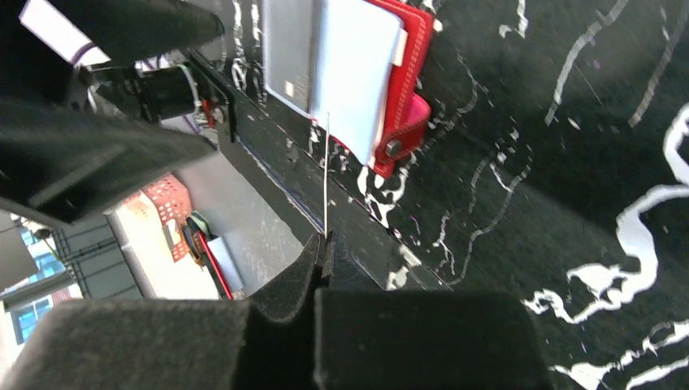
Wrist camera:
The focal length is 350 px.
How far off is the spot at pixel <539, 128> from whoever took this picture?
around 156 millimetres
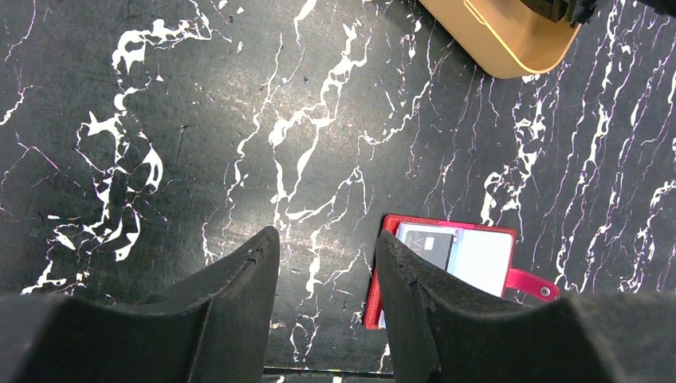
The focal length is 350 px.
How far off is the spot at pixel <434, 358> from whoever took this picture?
around 67 millimetres
